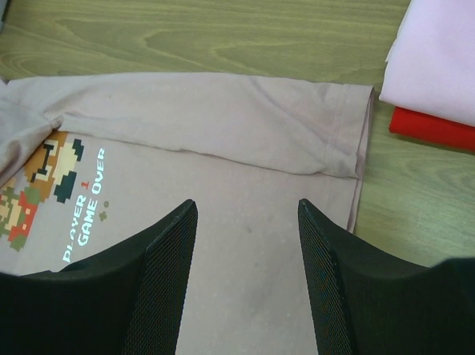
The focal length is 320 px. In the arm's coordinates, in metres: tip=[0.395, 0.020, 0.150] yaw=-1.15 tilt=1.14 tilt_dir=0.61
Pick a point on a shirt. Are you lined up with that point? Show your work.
Shirt: at (240, 132)
Going straight down, the gripper lands at: (309, 219)
Error right in the image ≈ -0.061 m
Error up in the image ≈ 0.086 m
Image right, in the arm's axes = (cos(yaw), sin(yaw)) = (cos(-1.15), sin(-1.15)) = (0.408, -0.913)
Image up, in the arm's axes = (-sin(yaw), cos(yaw)) = (0.913, 0.408)
Move = error right · image right + error up · image up = -0.061 · (0.408, -0.913) + 0.086 · (0.913, 0.408) = (0.054, 0.091) m
Target = tip + move = (0.395, 0.020) + (0.054, 0.091) = (0.449, 0.111) m
Length of the move = √(0.054² + 0.091²) = 0.106 m
Lined up (within 0.02 m)? 0.106 ≥ 0.02, so no
